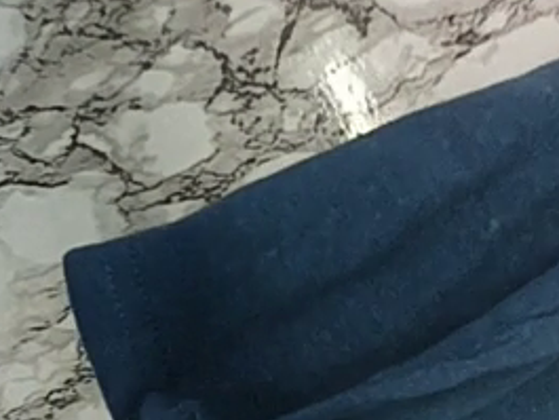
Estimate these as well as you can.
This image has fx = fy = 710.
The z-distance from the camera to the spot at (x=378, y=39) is 20 centimetres.
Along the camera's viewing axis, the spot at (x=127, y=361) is 18 centimetres out.
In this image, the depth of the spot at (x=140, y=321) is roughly 18 centimetres.
